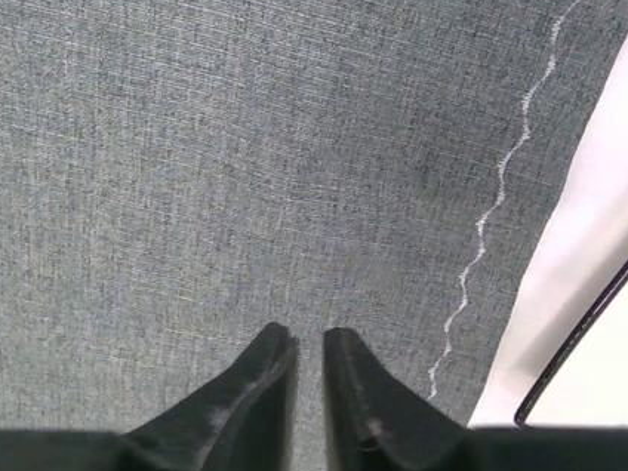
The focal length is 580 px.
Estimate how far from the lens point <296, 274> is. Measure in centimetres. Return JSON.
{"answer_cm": 22}

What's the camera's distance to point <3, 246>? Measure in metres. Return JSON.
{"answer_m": 0.22}

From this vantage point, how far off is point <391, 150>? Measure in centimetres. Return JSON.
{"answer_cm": 21}

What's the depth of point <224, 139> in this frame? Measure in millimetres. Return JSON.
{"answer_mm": 205}

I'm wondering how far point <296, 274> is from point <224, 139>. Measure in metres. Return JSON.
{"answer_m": 0.06}

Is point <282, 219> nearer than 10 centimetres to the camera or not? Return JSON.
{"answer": false}

